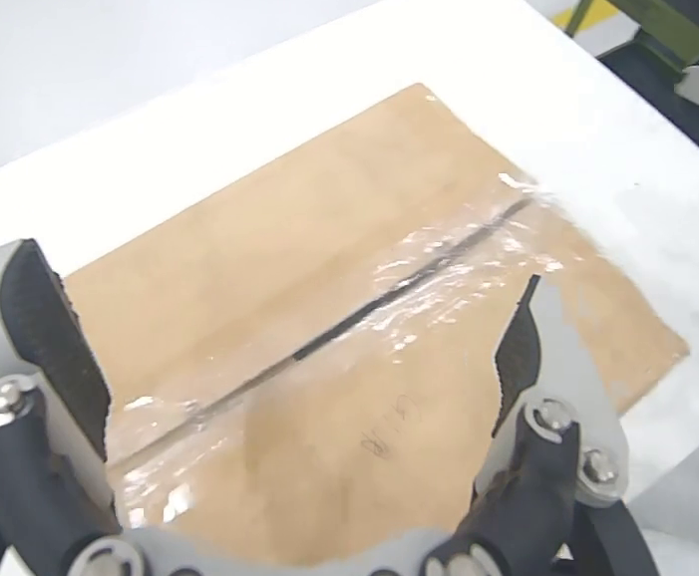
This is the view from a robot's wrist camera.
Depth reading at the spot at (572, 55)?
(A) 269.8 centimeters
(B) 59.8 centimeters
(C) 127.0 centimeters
(B)
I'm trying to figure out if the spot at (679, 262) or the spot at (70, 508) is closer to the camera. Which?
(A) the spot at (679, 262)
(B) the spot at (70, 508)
(B)
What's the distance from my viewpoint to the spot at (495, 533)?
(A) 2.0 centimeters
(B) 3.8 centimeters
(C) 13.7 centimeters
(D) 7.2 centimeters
(D)
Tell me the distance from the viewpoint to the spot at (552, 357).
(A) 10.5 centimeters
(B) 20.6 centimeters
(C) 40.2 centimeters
(A)
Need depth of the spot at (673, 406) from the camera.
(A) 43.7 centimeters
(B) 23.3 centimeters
(A)
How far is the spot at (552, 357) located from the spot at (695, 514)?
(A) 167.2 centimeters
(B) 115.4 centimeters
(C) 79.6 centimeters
(B)
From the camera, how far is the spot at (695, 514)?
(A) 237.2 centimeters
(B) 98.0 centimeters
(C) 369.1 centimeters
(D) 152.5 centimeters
(B)
